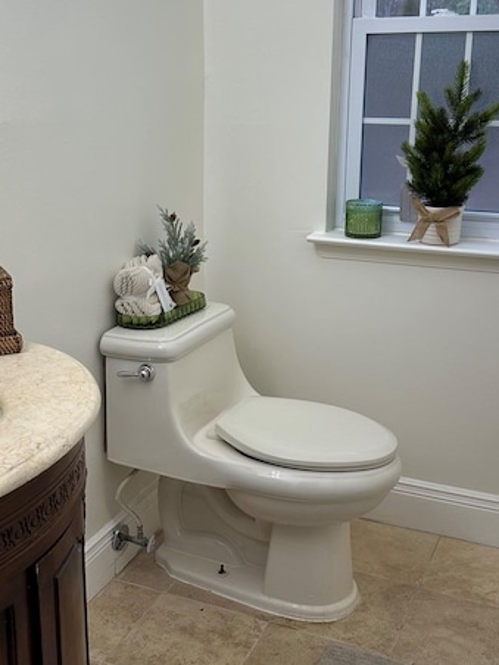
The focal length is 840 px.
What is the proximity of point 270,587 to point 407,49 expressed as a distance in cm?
155

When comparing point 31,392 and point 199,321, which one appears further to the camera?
point 199,321

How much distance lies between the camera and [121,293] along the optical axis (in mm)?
2187

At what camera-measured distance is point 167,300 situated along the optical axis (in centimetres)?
223

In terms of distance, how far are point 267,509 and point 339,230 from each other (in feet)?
3.03

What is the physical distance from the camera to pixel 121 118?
7.04ft

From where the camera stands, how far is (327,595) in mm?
2218

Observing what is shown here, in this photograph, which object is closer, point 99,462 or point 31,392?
point 31,392

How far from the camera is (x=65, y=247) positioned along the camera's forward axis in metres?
2.00

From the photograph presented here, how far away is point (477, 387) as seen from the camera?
249 cm

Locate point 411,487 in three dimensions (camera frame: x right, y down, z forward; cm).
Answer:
(49, 47, 265)

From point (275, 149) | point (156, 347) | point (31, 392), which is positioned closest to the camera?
point (31, 392)

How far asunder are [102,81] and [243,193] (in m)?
0.70

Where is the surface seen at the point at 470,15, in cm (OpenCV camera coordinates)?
(62, -89, 233)

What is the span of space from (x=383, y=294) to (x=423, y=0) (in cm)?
85

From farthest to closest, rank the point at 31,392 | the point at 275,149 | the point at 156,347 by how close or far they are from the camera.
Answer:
1. the point at 275,149
2. the point at 156,347
3. the point at 31,392

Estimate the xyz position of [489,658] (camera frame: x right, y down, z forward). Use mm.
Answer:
(570, 774, 2104)

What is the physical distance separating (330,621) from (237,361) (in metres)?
0.78

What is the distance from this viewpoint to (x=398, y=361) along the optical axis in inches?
101

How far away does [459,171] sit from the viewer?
2344 mm

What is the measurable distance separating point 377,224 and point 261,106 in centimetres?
50

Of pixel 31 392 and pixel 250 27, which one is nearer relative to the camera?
pixel 31 392

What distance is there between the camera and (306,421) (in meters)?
2.23
